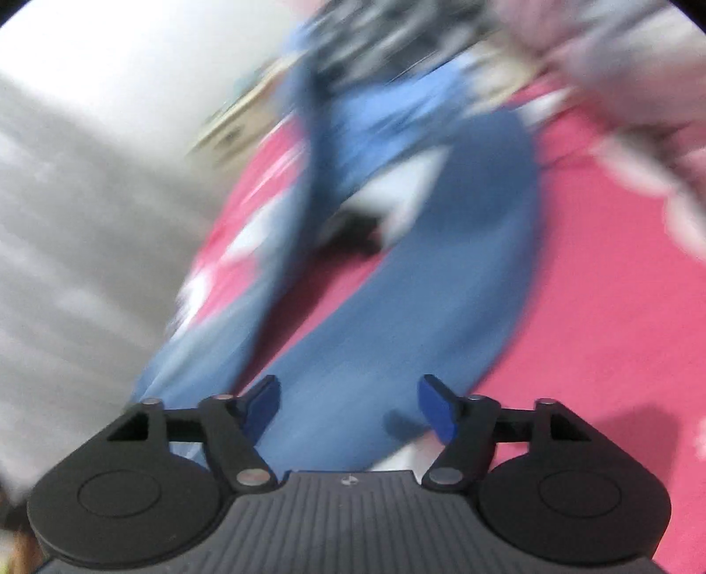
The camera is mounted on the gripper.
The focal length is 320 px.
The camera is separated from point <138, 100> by 1060 mm.
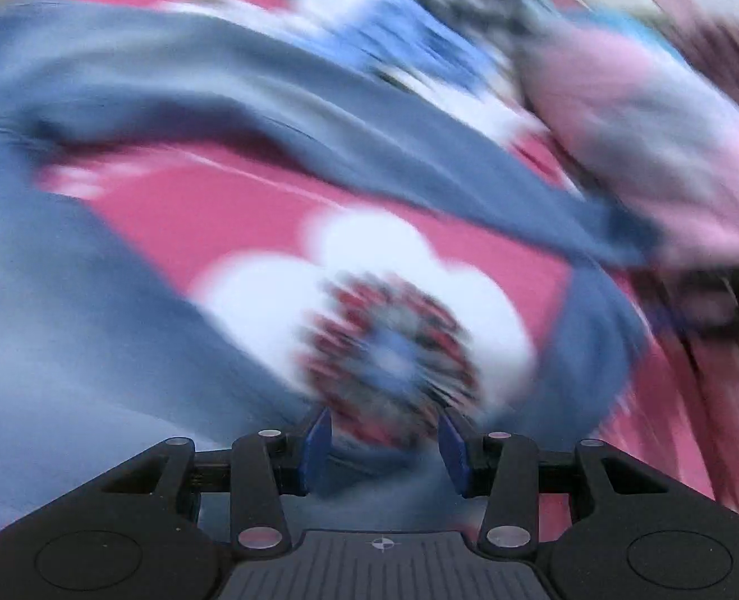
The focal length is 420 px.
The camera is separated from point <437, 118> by 355 mm.
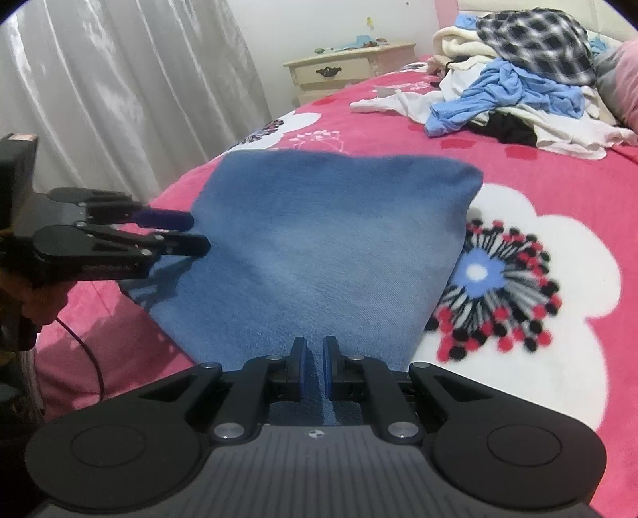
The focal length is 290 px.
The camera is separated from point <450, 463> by 43 mm.
